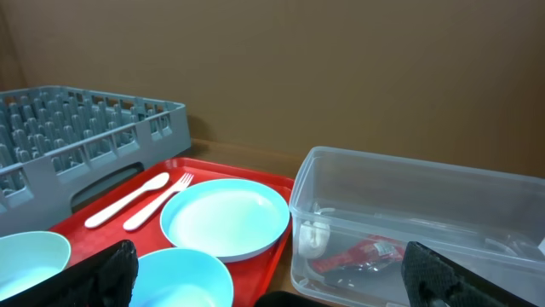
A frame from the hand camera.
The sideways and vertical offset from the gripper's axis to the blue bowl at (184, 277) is 9.2 centimetres to the left and 17.2 centimetres down.
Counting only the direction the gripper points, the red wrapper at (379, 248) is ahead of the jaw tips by 13.9 centimetres.
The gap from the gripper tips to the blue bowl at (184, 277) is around 24.0 centimetres.
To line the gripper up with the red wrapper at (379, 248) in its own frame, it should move 10.8 centimetres to the right and 12.9 centimetres down.
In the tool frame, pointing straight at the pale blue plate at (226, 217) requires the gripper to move down.
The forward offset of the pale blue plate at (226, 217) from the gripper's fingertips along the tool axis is 26.4 centimetres.
